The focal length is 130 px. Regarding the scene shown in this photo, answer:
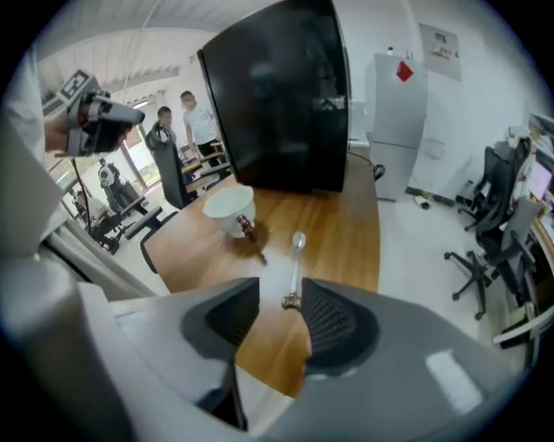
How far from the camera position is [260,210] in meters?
0.349

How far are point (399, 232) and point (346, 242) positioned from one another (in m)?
1.258

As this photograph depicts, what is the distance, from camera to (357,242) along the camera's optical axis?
224mm

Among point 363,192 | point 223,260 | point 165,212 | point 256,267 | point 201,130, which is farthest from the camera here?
point 165,212

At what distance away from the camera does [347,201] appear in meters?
0.316

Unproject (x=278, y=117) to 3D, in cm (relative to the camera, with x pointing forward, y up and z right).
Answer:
(24.9, 23.5, 0.3)

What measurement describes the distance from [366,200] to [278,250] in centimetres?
26.7

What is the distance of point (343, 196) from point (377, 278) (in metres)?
0.229

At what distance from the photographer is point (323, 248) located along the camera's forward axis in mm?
231

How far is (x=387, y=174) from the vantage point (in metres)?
1.104

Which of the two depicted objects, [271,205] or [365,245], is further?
[271,205]

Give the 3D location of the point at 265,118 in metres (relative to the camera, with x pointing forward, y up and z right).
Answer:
(0.262, 0.244, -0.028)

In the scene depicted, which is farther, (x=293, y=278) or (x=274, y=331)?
(x=293, y=278)

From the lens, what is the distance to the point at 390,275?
731 mm

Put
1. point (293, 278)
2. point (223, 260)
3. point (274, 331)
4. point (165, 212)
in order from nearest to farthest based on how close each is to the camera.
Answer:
point (274, 331) → point (293, 278) → point (223, 260) → point (165, 212)

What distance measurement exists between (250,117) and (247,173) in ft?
0.586

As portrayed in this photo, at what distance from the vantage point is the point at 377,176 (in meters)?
0.474

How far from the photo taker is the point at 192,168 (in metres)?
1.225

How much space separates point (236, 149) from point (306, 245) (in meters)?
0.350

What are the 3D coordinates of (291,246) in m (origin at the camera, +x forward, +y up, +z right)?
(0.248, -0.049, 0.028)

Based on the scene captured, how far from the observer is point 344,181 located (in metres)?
0.387

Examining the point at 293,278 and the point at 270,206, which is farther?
the point at 270,206

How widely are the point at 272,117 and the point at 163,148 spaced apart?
2.584 ft
